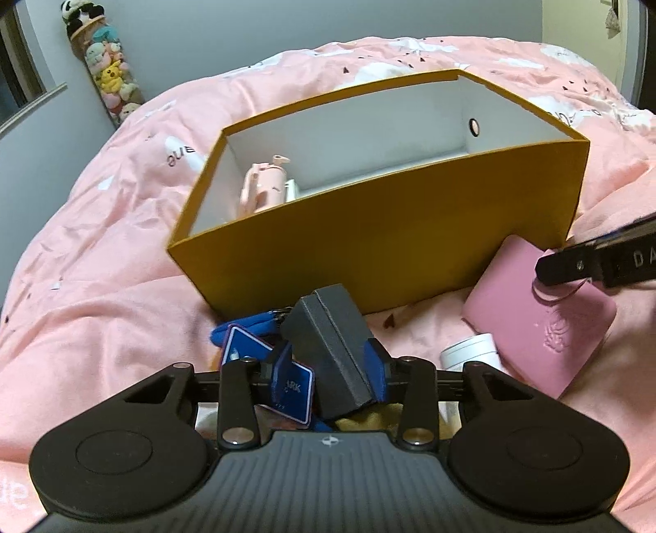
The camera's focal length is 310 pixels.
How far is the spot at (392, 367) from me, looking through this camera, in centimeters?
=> 10.4 centimeters
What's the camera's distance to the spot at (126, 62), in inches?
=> 52.0 inches
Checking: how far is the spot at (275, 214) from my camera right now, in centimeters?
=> 16.4 centimeters
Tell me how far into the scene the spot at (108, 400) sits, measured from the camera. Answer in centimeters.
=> 6.2 centimeters
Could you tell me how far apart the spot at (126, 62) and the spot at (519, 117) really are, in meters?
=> 2.270 meters
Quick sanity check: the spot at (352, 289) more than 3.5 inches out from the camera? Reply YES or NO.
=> YES
